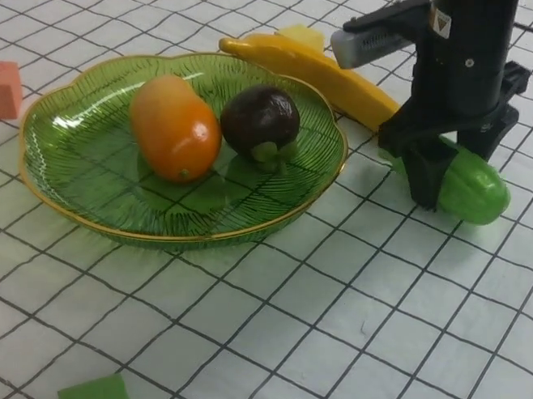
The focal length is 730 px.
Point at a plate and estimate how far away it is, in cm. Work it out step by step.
Position in the image: (87, 173)
Edges: (20, 157), (347, 145)
Apparent size = √((347 − 20)² + (157 − 145)²) = 327 px
Real size ≈ 25.3 cm
Distance = focal length × real size ÷ apparent size = 730 × 25.3 ÷ 327 = 56.5 cm
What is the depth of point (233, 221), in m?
0.580
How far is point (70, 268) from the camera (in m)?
0.534
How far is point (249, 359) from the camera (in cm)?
49.4
